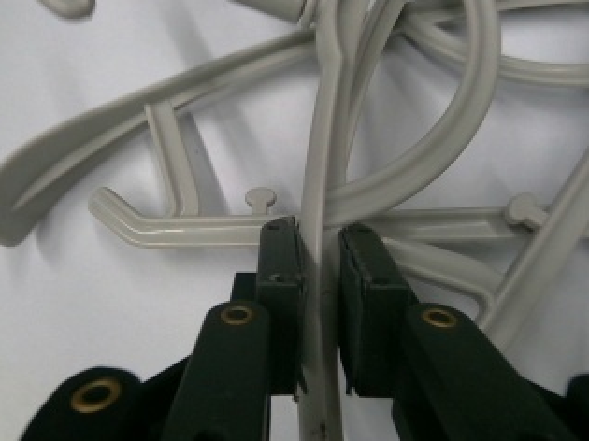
* **camera-to-spot at pixel (152, 256) distance:** 5.8 inches
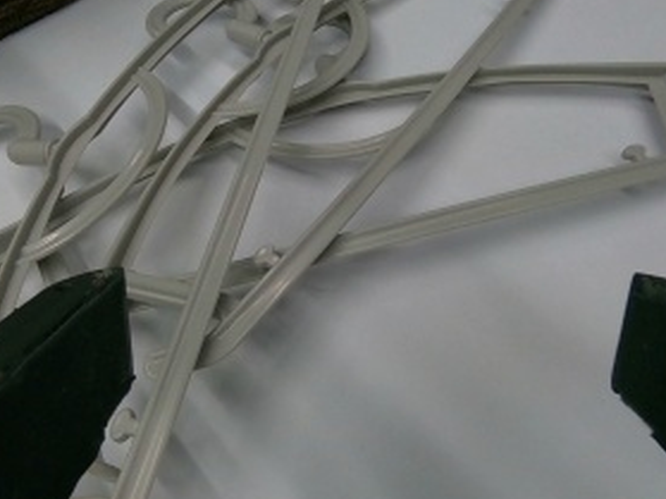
* **camera-to-spot at pixel (392, 239) distance:** 8.8 inches
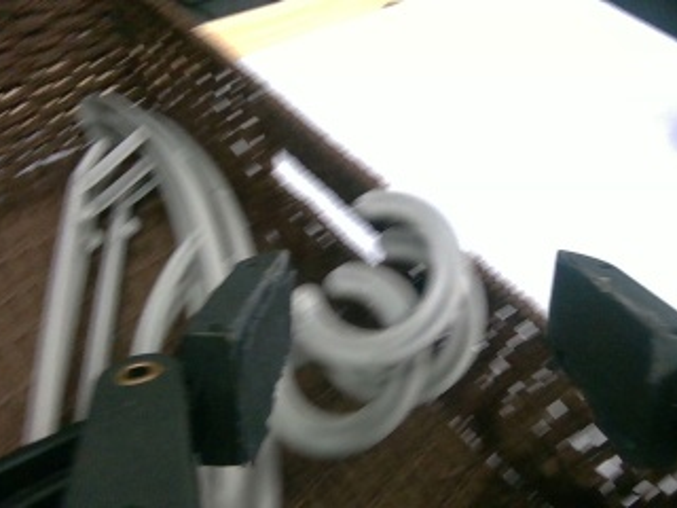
* **camera-to-spot at pixel (529, 70) distance:** 18.6 inches
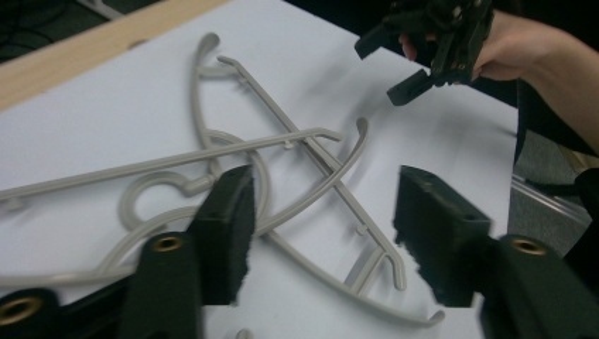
* **camera-to-spot at pixel (41, 283) distance:** 8.8 inches
